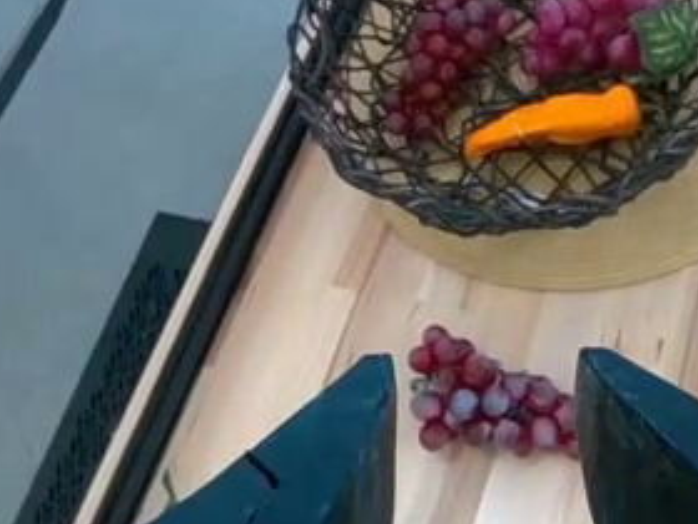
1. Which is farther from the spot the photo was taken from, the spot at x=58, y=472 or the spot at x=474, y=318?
The spot at x=58, y=472
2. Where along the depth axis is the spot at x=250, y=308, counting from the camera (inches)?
24.2 inches
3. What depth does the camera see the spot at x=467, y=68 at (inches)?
23.9 inches
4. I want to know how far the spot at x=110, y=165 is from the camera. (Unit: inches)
73.2 inches
